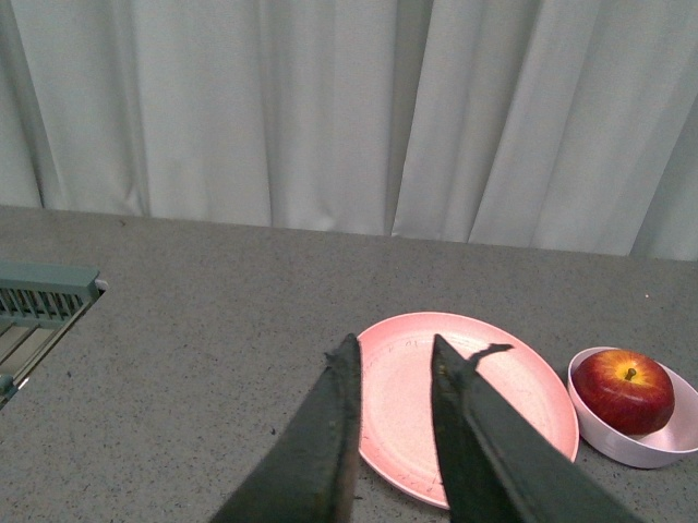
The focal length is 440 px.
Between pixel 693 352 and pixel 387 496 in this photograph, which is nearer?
pixel 387 496

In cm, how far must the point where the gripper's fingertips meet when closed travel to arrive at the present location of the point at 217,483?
33.0

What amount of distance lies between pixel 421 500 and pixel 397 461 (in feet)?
0.120

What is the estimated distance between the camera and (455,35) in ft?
1.796

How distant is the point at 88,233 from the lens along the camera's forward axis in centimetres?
69.0

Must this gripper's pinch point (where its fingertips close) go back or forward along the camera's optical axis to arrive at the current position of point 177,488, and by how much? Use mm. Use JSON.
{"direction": "forward", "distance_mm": 256}

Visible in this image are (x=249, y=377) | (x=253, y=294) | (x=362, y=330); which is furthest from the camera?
(x=253, y=294)

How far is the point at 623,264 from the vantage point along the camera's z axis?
69.9 cm

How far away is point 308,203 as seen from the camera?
71.7cm

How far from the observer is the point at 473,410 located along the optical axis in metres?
0.077

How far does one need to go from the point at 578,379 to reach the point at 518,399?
6.2cm

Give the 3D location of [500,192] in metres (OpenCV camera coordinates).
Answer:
(0.232, -0.116, 0.664)

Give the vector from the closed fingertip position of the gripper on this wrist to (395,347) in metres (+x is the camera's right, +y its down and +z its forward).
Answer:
(0.042, 0.070, 0.388)

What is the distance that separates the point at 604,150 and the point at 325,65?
41.7cm

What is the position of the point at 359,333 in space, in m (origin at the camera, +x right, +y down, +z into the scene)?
(0.013, 0.079, 0.525)

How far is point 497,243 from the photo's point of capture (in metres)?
0.725

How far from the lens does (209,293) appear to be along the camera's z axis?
0.577 meters

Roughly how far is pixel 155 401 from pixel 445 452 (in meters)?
0.414

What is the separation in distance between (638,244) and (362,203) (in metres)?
0.469

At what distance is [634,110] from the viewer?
1.951 feet

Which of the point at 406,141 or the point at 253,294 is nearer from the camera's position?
the point at 253,294

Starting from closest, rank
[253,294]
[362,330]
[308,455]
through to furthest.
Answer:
[308,455] → [362,330] → [253,294]

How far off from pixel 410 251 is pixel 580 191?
276mm

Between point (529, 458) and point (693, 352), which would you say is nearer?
point (529, 458)

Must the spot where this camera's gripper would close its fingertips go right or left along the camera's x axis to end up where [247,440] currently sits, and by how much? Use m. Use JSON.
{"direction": "left", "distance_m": 0.103}

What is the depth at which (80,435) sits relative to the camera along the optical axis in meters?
0.394

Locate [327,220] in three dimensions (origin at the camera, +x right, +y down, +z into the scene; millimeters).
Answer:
(-34, -80, 731)
